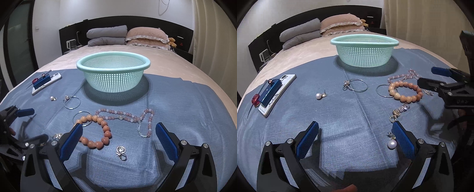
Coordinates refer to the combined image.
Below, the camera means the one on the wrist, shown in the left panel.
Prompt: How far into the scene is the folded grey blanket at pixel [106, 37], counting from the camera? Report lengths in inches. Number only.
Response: 44.2

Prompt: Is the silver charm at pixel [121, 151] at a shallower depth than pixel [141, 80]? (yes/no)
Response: Yes.

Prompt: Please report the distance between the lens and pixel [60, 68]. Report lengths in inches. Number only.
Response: 17.0

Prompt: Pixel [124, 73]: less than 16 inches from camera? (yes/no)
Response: Yes.

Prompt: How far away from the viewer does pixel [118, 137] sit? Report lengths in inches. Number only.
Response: 5.5

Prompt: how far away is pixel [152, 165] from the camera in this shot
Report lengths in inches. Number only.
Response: 3.8

